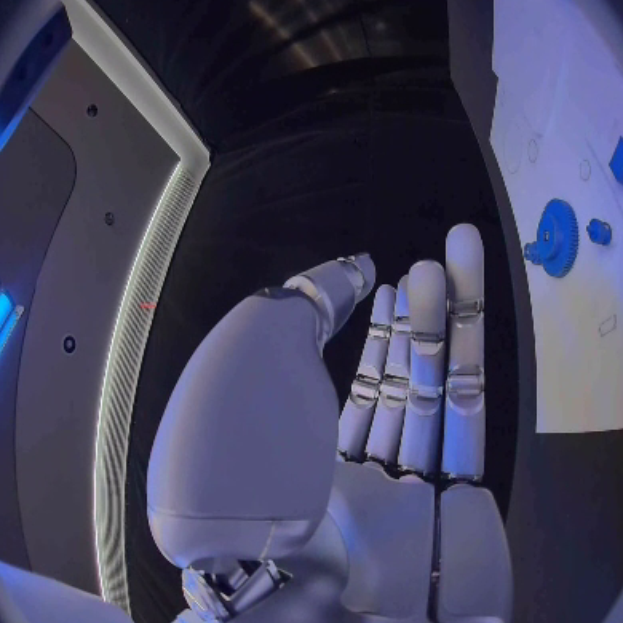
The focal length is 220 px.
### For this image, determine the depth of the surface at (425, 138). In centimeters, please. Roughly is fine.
75

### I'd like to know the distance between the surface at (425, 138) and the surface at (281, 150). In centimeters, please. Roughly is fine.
74

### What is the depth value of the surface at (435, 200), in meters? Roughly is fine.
0.67

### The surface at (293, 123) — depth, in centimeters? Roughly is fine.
114

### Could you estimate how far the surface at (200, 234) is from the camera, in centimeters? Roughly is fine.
125

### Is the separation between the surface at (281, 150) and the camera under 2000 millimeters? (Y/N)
Y

